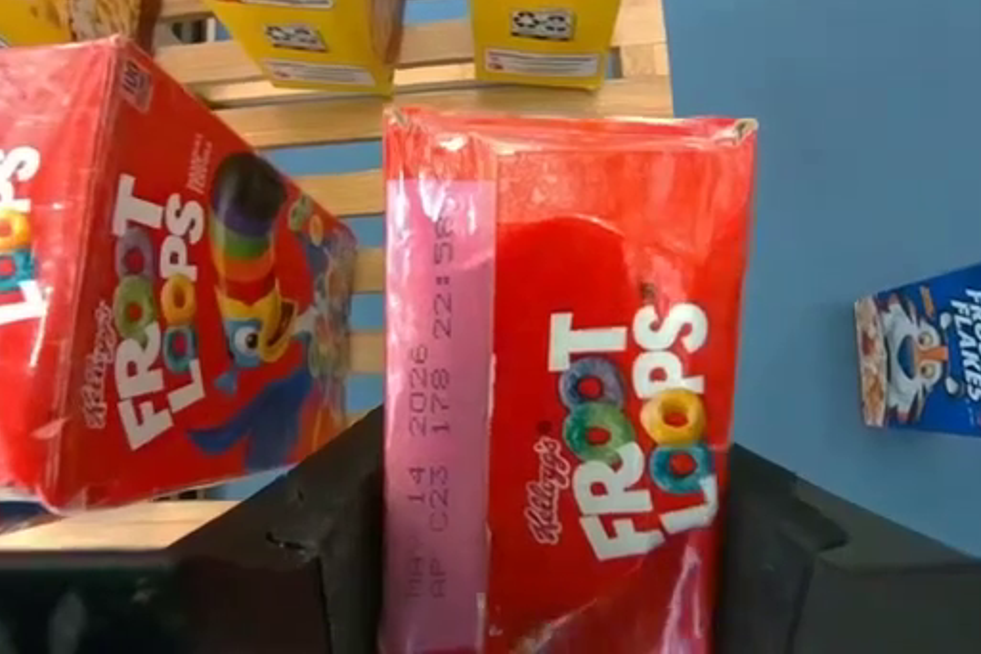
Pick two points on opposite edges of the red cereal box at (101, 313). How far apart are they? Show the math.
True span ≈ 6.9 cm
Edges: (101, 41), (101, 503)
Span in pixels = 503 - 41 = 462 px
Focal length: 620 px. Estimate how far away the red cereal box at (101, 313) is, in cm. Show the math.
Distance from the camera = focal length × true span / span in pixels = 620 × 6.9 / 462 = 9.3 cm
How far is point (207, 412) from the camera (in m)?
0.12
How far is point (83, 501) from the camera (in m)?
0.09
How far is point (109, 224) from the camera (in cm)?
9.3
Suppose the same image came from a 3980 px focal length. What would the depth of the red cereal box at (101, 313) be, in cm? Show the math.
Distance from the camera = focal length × true span / span in pixels = 3980 × 6.9 / 462 = 59.4 cm
